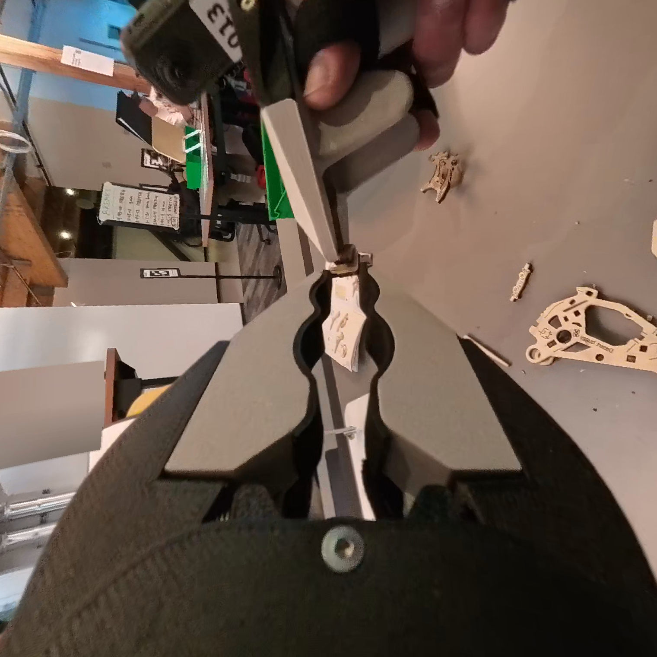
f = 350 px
Input: Estimate the distance between the camera and the spot at pixel (621, 201). I need it in millimeters. Format: JSON
Output: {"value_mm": 201}
Input: What's the z-distance of the spot at pixel (367, 69) from the camera? I need it in millimeters. Format: JSON
Output: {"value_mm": 133}
Input: what is distance between the spot at pixel (169, 475) and the spot at pixel (242, 108)
I need it in millimeters. Format: JSON
Output: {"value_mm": 3744}
Input: i need the depth for the spot at pixel (169, 475)
I need it in millimeters. Format: JSON
Output: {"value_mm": 66}
Input: nearer the camera? the spot at pixel (239, 20) or the spot at pixel (535, 8)
Format: JSON
Output: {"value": "spot at pixel (239, 20)"}
Input: Kindly provide the distance between the spot at pixel (621, 201) and the spot at pixel (369, 82). I need it in millimeters. Format: JSON
Output: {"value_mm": 179}
